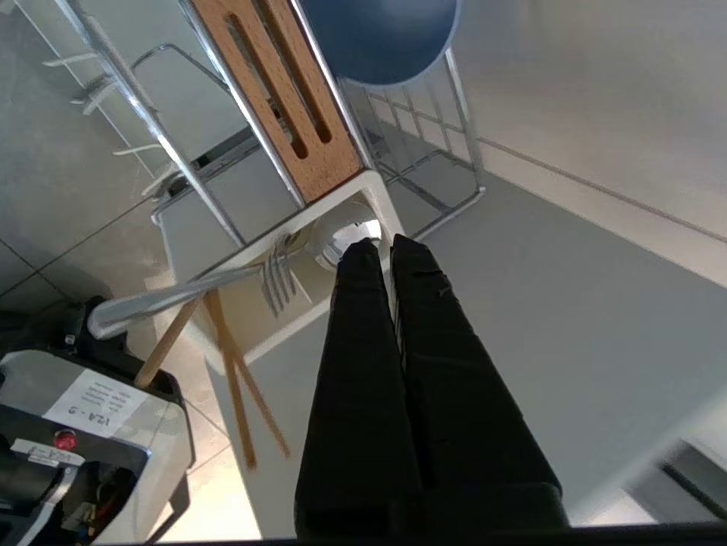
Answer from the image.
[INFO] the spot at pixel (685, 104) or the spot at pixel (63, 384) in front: The spot at pixel (685, 104).
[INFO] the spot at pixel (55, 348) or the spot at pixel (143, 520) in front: The spot at pixel (55, 348).
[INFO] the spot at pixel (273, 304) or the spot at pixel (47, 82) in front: The spot at pixel (273, 304).
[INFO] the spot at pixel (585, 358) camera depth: 26.7 centimetres.
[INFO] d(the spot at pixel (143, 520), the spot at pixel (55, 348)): 35.8 centimetres.
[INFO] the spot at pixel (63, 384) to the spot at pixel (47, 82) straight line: 39.7 centimetres.
